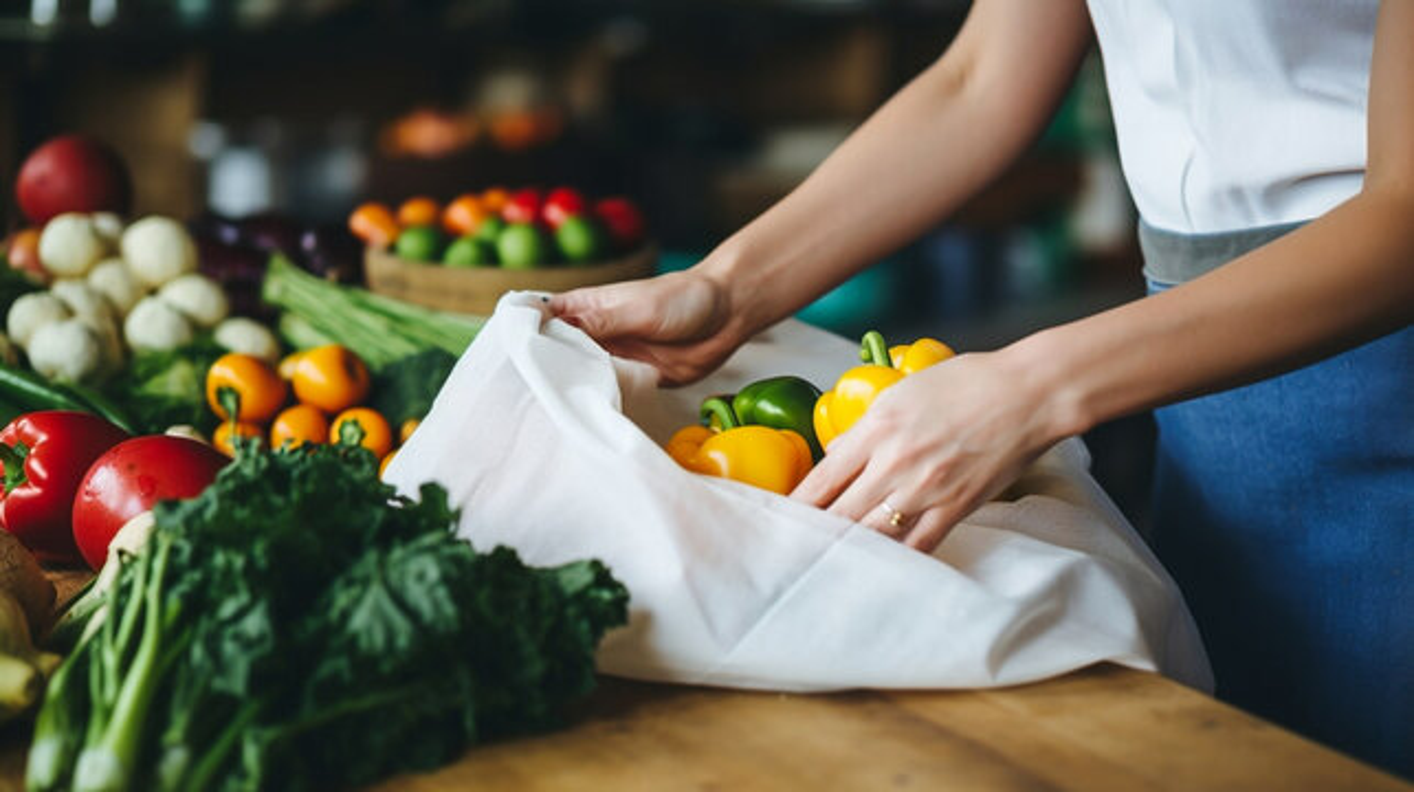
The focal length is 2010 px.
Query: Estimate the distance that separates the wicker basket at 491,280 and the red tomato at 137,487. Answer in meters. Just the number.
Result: 0.61
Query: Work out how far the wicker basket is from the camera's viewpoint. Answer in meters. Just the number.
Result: 1.82
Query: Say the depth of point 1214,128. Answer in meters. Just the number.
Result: 1.37
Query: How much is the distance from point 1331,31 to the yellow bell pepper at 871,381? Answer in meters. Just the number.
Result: 0.40
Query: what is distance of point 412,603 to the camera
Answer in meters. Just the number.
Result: 0.98
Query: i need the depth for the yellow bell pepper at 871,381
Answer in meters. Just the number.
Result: 1.19
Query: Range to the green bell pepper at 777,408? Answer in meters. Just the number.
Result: 1.26
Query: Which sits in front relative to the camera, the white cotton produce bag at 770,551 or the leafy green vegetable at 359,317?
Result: white cotton produce bag
